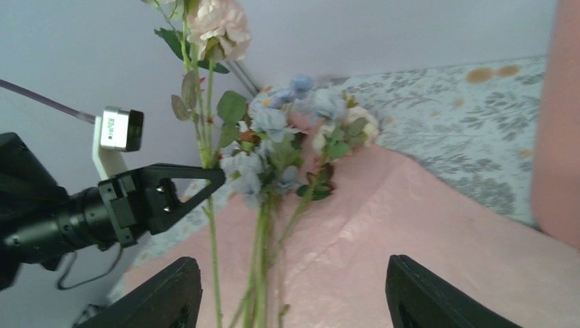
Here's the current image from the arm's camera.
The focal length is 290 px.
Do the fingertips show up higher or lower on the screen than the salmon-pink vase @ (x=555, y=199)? lower
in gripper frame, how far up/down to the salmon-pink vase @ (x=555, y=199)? down 6.8 centimeters
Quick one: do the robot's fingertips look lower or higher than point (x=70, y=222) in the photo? lower
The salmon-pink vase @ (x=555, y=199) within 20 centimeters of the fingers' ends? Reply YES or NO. NO
